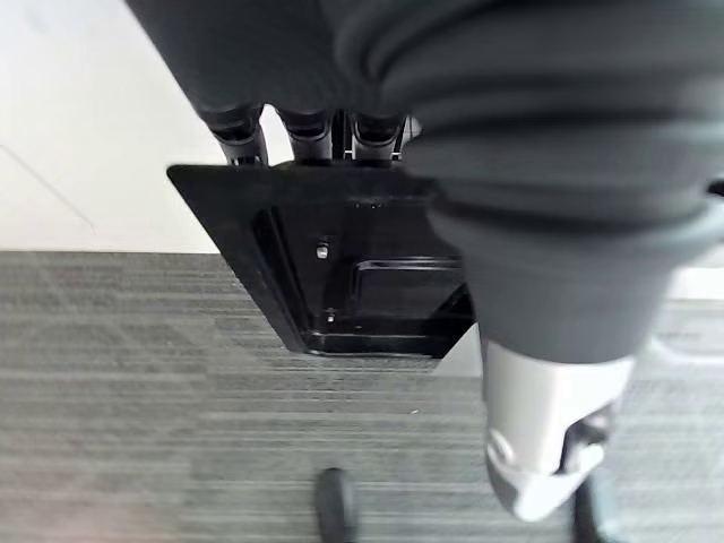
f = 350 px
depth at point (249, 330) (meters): 0.70
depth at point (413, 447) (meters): 0.63
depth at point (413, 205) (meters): 0.11
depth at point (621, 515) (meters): 0.61
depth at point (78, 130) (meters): 0.45
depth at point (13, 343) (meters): 0.67
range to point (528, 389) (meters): 0.07
